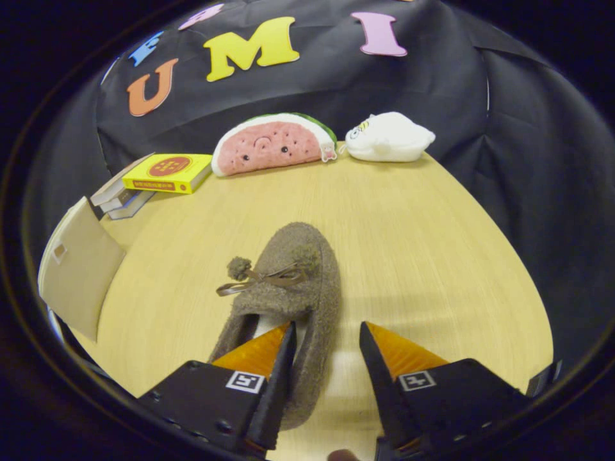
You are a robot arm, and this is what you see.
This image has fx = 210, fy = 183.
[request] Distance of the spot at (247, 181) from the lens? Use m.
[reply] It's about 0.460 m away.
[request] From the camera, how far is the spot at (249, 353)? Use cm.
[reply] About 9.5 cm.
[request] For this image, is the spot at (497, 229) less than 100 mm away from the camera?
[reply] no
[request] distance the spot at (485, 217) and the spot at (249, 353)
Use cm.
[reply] approx 37.2 cm
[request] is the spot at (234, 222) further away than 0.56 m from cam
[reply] no
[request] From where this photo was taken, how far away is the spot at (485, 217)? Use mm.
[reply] About 244 mm.
